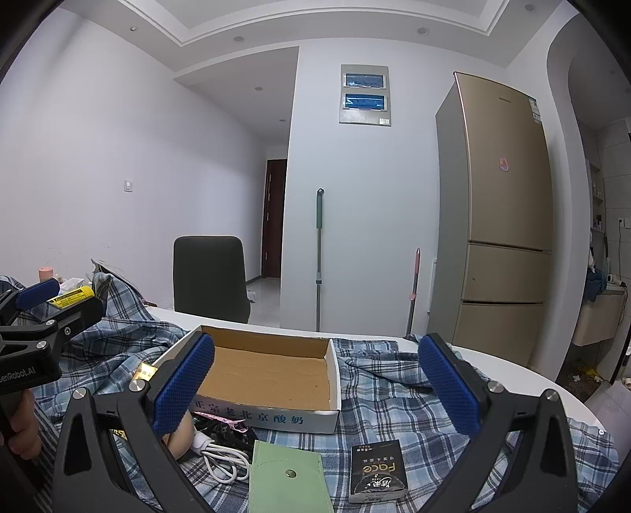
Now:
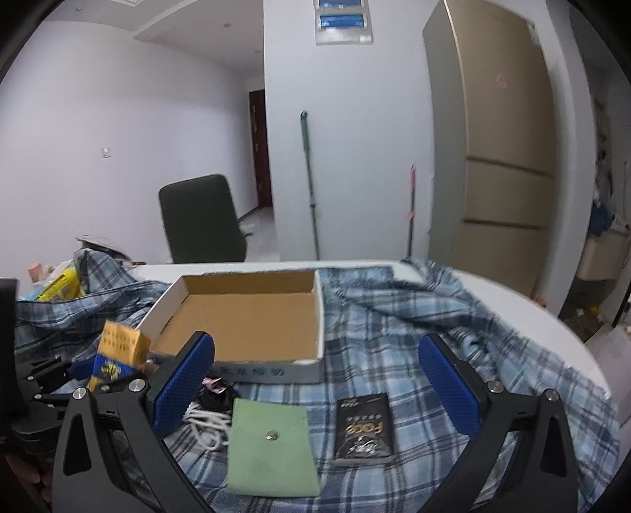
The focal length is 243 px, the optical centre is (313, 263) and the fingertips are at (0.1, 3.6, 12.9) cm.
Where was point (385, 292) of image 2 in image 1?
[391, 362]
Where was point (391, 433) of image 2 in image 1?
[403, 472]
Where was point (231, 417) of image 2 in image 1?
[251, 455]
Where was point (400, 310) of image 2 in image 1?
[406, 377]
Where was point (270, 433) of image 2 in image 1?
[288, 471]
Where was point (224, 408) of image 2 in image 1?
[245, 447]
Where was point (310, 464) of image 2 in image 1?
[326, 500]
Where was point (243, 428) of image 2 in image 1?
[262, 465]
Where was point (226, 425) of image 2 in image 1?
[244, 461]
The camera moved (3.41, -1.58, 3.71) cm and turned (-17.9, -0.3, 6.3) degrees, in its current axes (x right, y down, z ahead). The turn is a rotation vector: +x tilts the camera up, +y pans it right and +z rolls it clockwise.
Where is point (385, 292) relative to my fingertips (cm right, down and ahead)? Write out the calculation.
Same point in image 1: (391, 362)
Lens distortion: too large to triangulate
Depth ~ 34.9 cm
Right of the camera ~ 10.6 cm
Down from the camera ~ 4.3 cm
Offset = (right, down, depth) - fingertips = (10.6, 4.3, 34.9) - (0.1, 3.6, 12.9) = (10.5, 0.7, 22.0) cm
Would closing now pinch that exact spot? no
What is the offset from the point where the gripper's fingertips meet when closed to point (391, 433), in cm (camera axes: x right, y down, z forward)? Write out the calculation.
Same point in image 1: (403, 472)
Lens distortion: too large to triangulate
Depth ~ 15.1 cm
Right of the camera ~ 6.2 cm
Down from the camera ~ 13.5 cm
Offset = (right, down, depth) - fingertips = (6.2, 13.5, 15.1) - (0.1, 3.6, 12.9) = (6.1, 9.9, 2.2) cm
Would closing now pinch that exact spot? no
